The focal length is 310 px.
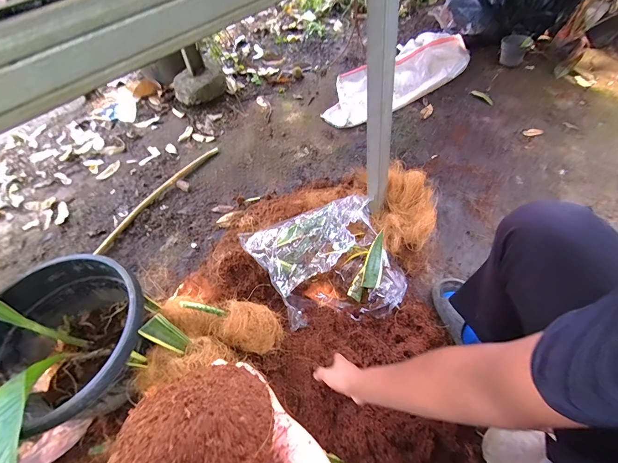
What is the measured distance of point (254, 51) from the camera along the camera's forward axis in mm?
1652

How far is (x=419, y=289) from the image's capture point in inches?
33.40

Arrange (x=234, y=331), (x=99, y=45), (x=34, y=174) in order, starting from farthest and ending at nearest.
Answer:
(x=34, y=174) > (x=234, y=331) > (x=99, y=45)

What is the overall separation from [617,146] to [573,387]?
1.322 m

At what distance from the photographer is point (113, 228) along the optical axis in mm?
1051

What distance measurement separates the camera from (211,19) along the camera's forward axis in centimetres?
38.4

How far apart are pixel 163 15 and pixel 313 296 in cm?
66.9

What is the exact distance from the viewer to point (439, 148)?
1.152 m

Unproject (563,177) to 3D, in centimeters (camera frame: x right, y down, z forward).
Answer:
(87.1, -18.4, 104.2)

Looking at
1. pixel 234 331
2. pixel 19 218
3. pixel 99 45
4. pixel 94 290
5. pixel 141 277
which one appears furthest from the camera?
pixel 19 218

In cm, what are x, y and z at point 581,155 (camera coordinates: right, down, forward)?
(98.3, -27.4, 109.7)

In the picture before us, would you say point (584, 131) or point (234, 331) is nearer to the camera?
point (234, 331)

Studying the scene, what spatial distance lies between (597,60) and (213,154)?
1827mm

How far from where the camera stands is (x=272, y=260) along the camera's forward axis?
2.765 ft

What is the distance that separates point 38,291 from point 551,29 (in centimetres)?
241.5

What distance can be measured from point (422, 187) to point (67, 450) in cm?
105.5

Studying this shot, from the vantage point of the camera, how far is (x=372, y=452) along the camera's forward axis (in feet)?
2.053

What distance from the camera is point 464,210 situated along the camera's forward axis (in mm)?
990

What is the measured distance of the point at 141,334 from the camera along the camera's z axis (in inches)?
23.75

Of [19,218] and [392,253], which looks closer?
[392,253]

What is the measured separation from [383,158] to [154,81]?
119.8cm

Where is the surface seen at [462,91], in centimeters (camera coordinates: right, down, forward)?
(67.7, -61.7, 135.5)
